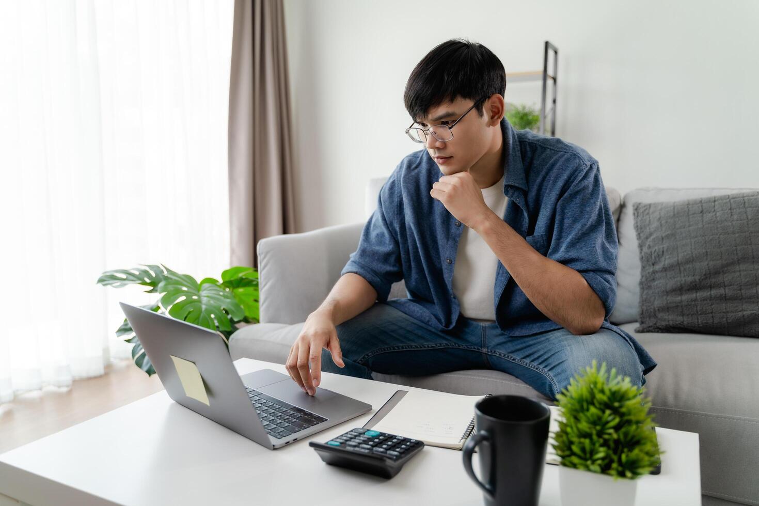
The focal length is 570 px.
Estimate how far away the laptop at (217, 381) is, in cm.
84.5
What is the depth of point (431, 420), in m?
0.839
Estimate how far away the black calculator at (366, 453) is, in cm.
69.9
